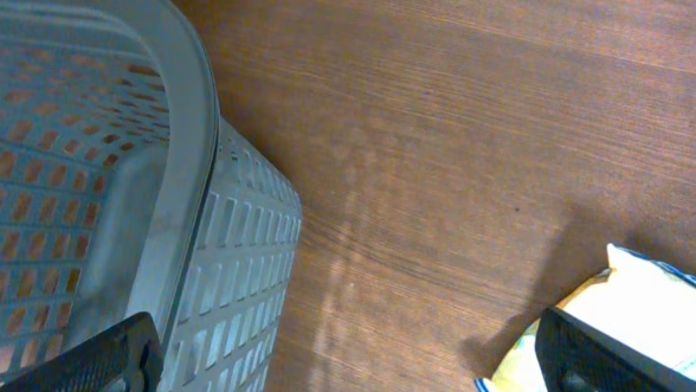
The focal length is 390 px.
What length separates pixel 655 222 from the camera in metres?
0.352

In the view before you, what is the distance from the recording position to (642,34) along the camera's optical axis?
376 mm

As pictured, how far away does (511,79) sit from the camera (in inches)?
15.59

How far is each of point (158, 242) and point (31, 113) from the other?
262mm

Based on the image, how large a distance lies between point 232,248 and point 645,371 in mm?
203

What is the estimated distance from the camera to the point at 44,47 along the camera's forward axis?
229mm

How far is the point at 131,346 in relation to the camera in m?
0.084

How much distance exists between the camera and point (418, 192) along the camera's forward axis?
0.400 meters

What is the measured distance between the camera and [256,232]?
26.6 cm

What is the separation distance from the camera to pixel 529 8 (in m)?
0.402

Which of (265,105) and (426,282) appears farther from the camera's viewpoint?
(265,105)

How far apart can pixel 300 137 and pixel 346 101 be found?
0.216ft

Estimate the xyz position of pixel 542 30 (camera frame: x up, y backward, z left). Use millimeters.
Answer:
(173, -396, -203)

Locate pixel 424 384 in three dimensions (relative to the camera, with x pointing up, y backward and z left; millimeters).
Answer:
(-185, -374, -75)

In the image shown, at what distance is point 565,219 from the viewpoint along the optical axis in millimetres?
368

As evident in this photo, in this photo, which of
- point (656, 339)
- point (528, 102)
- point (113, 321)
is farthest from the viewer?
point (113, 321)

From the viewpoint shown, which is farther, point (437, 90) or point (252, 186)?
point (437, 90)

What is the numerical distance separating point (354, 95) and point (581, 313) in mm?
308

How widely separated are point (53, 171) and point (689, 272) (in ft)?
1.972

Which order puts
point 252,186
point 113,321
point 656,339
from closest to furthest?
point 252,186 → point 656,339 → point 113,321

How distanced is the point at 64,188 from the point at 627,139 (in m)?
0.559

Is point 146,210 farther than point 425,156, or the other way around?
point 146,210

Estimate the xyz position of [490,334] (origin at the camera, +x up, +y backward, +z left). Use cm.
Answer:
(-13.4, -36.8, -13.8)
